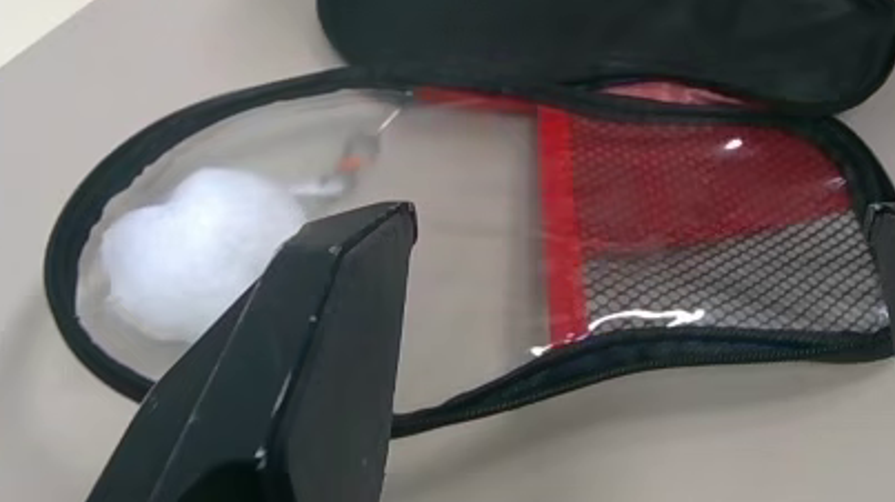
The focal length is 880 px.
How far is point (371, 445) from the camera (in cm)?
8.0
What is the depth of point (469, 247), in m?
0.30
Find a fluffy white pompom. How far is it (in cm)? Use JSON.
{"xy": [180, 258], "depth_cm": 25.8}
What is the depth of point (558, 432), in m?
0.24
